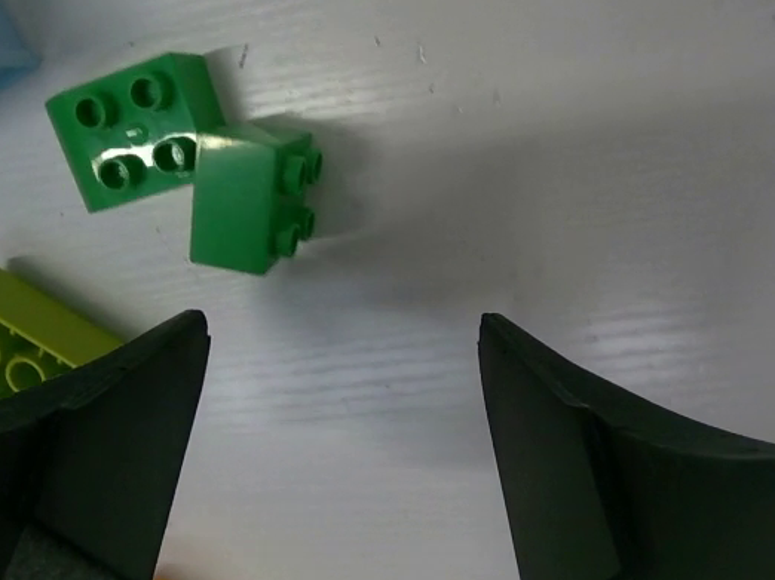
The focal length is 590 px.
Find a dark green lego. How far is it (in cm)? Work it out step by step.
Position in the image: (128, 128)
Edge pixels: (68, 158), (218, 104)
Size in the image = sqrt((218 - 68)**2 + (158 - 104)**2) = 159 px
Physical size ~ 4.2 cm
Depth = focal length * physical size / size in the image = 590 * 4.2 / 159 = 15.6 cm
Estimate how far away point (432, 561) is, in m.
0.190
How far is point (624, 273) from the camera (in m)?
0.154
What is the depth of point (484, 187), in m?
0.154
